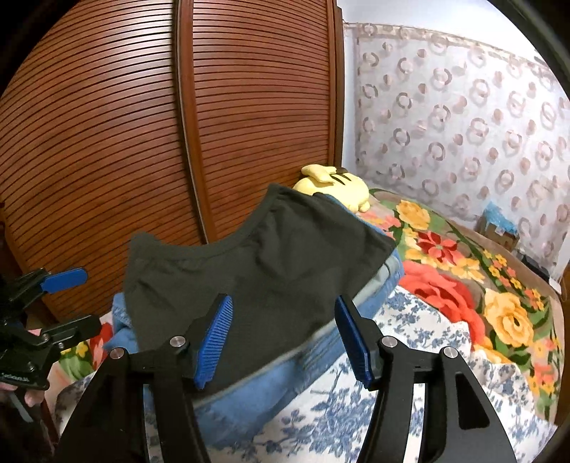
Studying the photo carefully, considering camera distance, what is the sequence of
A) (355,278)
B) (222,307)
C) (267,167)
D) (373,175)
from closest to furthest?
(222,307) → (355,278) → (267,167) → (373,175)

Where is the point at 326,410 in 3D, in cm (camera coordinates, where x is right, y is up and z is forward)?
(4.1, -15.8, 16.8)

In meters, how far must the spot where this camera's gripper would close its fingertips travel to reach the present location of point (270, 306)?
0.03

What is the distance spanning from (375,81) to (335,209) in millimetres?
1888

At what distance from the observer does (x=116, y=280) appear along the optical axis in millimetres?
560

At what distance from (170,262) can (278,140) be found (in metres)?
0.72

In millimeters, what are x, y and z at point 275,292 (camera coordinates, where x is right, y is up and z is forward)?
(-6, -35, 161)

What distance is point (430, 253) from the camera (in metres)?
0.73

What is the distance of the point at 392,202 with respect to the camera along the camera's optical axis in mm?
1028

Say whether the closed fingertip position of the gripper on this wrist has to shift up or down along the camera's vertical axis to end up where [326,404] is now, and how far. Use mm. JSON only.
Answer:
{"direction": "down", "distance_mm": 117}

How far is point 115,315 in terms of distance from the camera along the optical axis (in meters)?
0.16

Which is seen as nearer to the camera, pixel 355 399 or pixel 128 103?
pixel 355 399

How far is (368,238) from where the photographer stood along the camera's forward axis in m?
0.19

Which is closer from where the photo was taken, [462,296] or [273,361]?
[273,361]

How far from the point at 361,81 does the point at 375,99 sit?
0.22m

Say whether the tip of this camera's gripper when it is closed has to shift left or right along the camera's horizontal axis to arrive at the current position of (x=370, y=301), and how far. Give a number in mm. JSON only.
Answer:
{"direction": "right", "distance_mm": 69}

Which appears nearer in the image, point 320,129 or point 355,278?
point 355,278

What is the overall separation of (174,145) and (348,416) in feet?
2.32

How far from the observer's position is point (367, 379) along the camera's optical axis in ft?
0.21

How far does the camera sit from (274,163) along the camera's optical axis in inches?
31.51

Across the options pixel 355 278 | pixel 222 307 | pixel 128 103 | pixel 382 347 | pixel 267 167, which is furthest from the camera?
pixel 267 167

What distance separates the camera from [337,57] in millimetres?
732

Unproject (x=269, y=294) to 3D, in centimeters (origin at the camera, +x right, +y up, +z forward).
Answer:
(-1.0, -3.5, 16.2)

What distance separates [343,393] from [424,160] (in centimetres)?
179.9

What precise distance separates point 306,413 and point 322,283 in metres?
0.13

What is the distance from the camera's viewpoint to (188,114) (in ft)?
1.62

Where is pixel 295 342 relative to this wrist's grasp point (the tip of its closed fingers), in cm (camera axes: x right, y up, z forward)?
(0.7, -2.5, 0.5)
